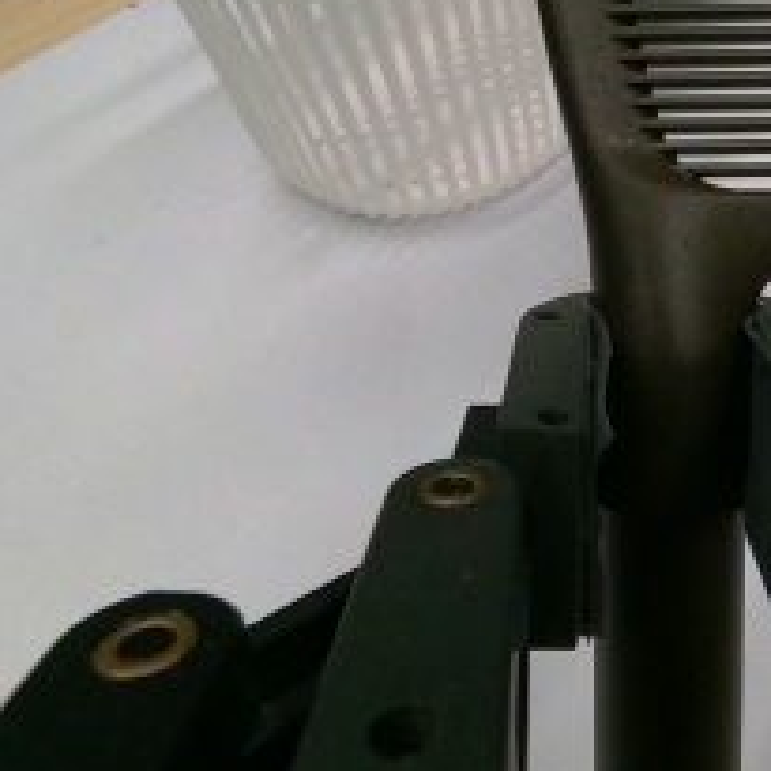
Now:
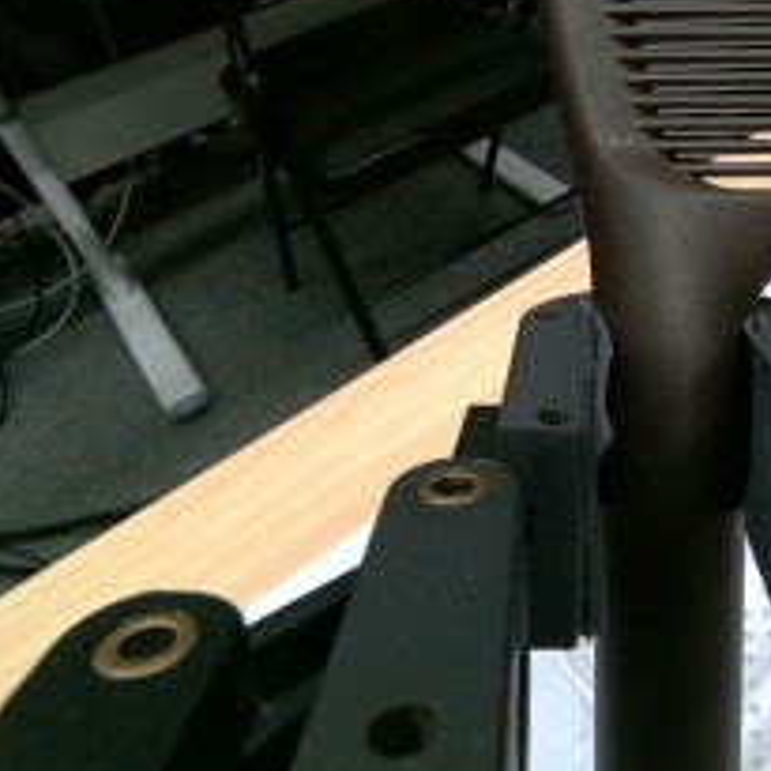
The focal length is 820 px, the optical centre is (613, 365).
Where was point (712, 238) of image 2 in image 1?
moved
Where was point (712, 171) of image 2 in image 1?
moved
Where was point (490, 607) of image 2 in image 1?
on the gripper
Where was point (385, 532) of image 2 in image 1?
on the gripper
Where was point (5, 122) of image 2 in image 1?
out of view
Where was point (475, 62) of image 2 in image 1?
out of view
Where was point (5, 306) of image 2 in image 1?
out of view
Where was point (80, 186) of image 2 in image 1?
out of view
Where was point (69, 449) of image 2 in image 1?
out of view
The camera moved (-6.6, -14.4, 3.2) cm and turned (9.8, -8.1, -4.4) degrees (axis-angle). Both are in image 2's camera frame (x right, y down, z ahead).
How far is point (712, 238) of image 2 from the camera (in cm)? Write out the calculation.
Same point in image 1: it moved, so can't triangulate
Depth ≈ 9.8 cm
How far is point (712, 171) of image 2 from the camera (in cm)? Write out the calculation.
Same point in image 1: it moved, so can't triangulate
Depth ≈ 10.1 cm
